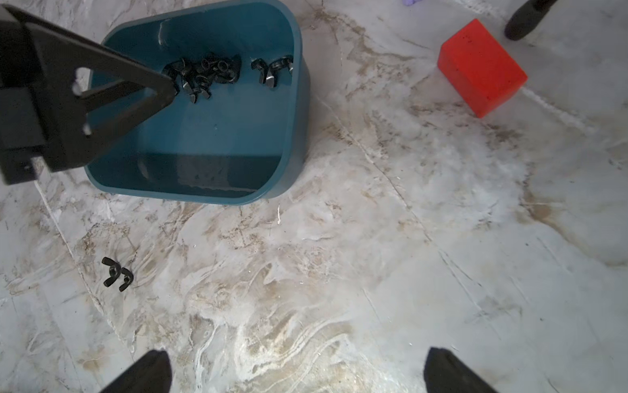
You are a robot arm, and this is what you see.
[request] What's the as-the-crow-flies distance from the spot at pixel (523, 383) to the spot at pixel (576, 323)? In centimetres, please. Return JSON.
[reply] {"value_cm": 5.4}
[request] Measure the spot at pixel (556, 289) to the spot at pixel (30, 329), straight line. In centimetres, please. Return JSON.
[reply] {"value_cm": 63.3}
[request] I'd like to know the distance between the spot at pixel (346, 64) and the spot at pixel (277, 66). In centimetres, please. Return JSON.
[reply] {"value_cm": 6.9}
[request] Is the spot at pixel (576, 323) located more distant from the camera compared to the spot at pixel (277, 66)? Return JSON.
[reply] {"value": false}
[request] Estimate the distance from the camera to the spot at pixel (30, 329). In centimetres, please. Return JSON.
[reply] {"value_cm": 37.2}
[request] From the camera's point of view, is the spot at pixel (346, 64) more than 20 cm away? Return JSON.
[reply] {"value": true}
